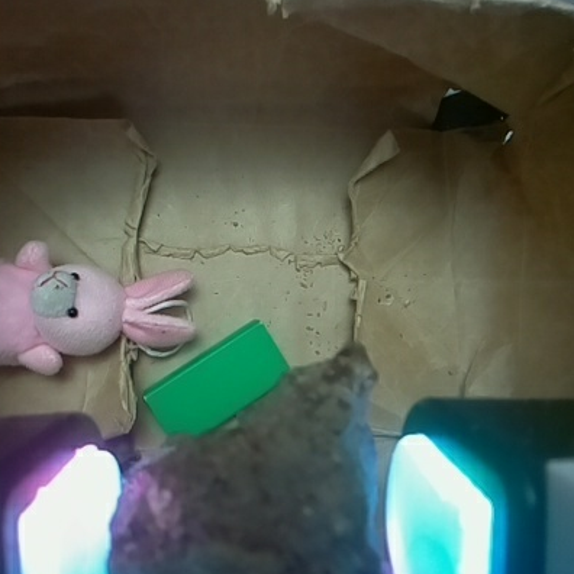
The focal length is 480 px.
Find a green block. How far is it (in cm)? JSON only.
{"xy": [222, 380], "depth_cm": 21.6}
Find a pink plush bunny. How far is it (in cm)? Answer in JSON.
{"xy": [29, 310], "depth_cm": 18.7}
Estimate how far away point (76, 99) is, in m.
0.227
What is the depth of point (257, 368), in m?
0.219
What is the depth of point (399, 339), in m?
0.235
